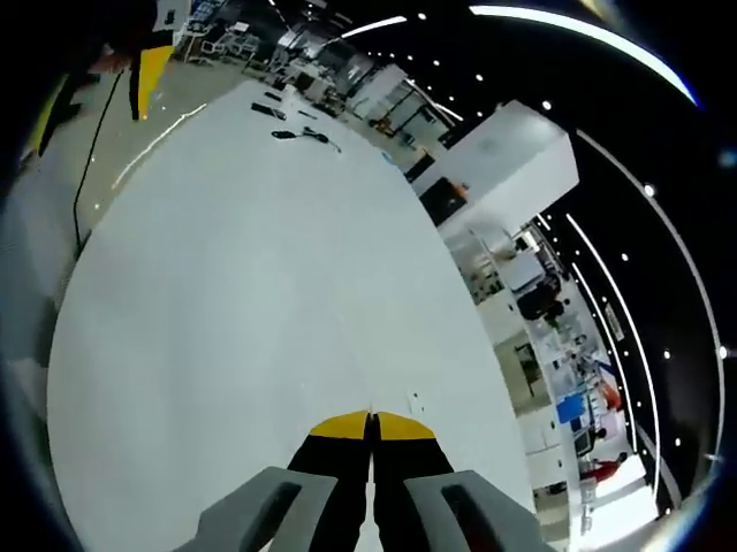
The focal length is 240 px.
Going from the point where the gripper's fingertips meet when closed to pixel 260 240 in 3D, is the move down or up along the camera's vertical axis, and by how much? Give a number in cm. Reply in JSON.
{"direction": "up", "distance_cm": 15.1}

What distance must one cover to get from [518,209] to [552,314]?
11.981ft

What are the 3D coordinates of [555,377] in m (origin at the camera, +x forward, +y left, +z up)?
(1.729, -1.773, -0.787)

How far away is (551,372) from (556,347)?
1.079 feet

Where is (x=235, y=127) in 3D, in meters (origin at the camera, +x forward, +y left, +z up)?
(0.511, 0.400, 0.503)

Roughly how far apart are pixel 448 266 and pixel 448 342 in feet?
1.48

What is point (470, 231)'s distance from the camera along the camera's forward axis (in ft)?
8.74

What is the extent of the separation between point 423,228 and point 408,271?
1.432 ft

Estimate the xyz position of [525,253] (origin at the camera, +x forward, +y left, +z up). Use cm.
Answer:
(203.5, -154.3, 41.7)

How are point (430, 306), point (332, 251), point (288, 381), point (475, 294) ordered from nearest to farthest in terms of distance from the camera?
1. point (288, 381)
2. point (332, 251)
3. point (430, 306)
4. point (475, 294)

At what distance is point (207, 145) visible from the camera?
1.316ft

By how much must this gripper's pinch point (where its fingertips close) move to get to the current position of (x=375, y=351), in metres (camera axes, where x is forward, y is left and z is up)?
(0.311, 0.000, -0.047)

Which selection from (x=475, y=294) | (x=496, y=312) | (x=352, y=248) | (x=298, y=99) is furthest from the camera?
(x=475, y=294)

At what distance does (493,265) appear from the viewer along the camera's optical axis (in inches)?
86.92

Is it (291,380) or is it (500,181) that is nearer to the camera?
(291,380)

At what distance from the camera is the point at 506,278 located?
7.092 ft

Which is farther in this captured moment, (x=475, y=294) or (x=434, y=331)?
(x=475, y=294)

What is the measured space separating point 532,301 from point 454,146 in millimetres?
2226

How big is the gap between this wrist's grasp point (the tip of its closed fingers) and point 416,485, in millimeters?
77

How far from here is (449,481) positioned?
5.1cm

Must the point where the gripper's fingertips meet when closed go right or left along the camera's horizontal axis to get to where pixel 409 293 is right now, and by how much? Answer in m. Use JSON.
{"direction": "right", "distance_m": 0.092}

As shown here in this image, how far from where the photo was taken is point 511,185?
7.075 ft

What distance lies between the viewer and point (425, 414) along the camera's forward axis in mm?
432

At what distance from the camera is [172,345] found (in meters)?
0.21

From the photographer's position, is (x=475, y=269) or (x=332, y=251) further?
(x=475, y=269)

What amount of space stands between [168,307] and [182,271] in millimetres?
59

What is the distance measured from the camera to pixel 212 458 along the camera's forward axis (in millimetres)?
175
